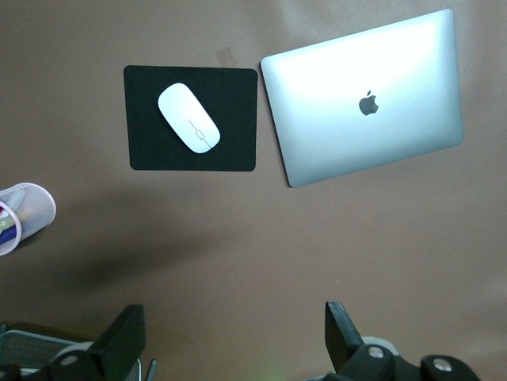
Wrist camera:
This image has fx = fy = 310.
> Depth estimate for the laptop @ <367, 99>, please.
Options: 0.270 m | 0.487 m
0.487 m
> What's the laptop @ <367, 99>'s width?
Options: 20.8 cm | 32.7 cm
20.8 cm
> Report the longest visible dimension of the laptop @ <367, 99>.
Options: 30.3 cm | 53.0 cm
30.3 cm
